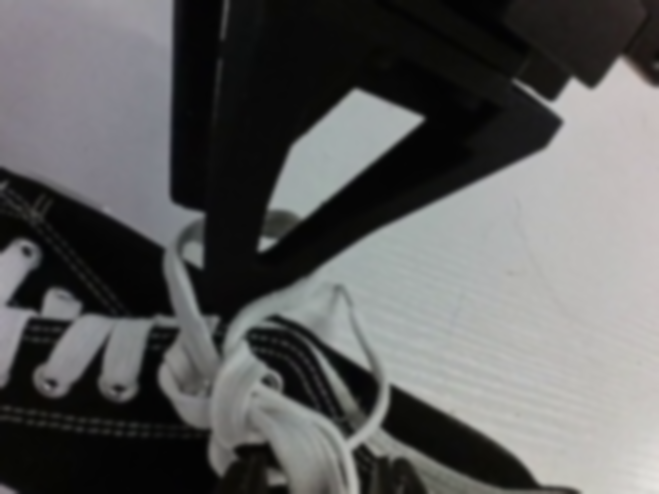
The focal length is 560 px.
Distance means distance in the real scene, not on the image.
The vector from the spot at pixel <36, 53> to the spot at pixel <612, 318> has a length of 0.280 m.
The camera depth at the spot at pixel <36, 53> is 0.200 m.
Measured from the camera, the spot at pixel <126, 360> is 0.121 m away.
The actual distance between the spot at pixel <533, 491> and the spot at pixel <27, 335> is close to 0.132 m.
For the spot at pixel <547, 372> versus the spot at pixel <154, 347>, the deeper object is the spot at pixel <547, 372>.
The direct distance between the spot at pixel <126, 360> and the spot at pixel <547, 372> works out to 0.169 m.
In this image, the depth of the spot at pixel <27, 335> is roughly 0.120 m.
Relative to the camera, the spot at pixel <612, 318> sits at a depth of 0.242 m.
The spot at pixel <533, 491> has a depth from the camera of 0.132 m.
